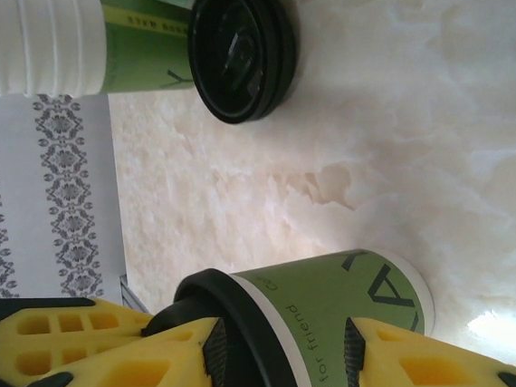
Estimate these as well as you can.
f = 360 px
Input: Sweeping your eyes across the image from left to right, which do you reach first, the round dark cap at <243, 52> or the brownish stain at <324, 183>?
Output: the round dark cap
Input: If the takeout coffee at <338, 319> is going to bump into the round dark cap at <243, 52> by moving sideways, it has to move which way in the picture, left or right?
Output: left
Input: If a fog effect that thickens with distance were added to this image, which of the takeout coffee at <338, 319> or the round dark cap at <243, 52> would stay more clearly visible?
Output: the takeout coffee
Input: Making a collage where they overlap and the real depth order is kept, which of the round dark cap at <243, 52> or the takeout coffee at <338, 319> goes behind?
Output: the round dark cap
